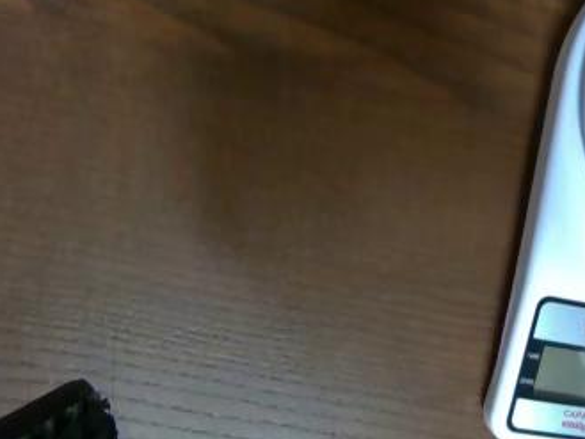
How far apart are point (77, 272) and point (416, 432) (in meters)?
0.145

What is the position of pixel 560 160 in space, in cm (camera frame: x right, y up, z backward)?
(10.2, 2.2, -20.9)

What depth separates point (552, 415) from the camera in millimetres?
216

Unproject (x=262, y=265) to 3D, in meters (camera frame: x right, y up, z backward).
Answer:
(-0.011, -0.018, -0.226)

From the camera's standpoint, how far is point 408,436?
23.0 cm

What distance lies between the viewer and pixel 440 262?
0.230 meters

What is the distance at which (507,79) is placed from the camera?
23.1 cm

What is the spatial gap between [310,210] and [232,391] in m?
0.076

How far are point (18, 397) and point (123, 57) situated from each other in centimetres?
12.9

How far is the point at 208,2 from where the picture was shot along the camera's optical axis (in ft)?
0.737

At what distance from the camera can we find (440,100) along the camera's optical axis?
0.230m

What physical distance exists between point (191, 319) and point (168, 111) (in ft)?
0.258

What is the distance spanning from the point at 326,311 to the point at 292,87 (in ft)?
0.290

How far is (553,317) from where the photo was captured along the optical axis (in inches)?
8.30

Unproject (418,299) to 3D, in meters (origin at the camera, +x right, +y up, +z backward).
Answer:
(0.052, -0.032, -0.230)

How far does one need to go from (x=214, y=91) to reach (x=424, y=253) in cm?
10.3

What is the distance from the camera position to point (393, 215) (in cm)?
22.9

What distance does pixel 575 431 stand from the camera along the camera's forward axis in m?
0.217
